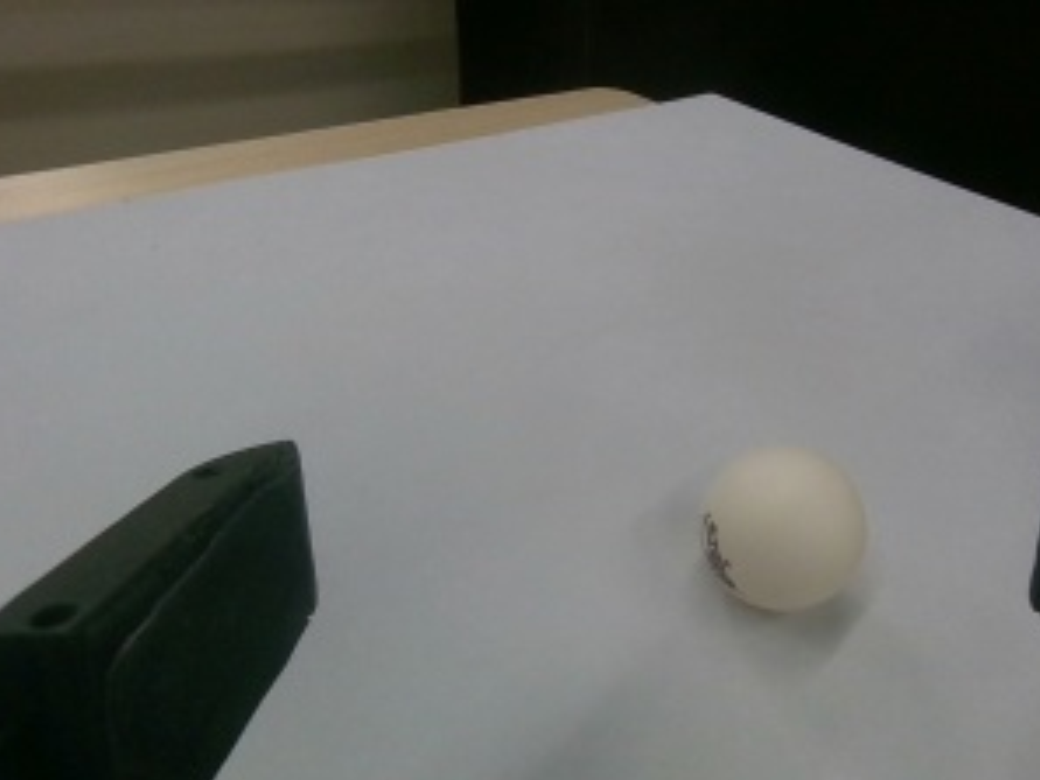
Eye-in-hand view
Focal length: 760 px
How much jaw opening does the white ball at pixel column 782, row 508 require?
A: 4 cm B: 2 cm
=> A: 4 cm
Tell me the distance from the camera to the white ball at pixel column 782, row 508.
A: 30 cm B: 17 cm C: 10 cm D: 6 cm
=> B: 17 cm
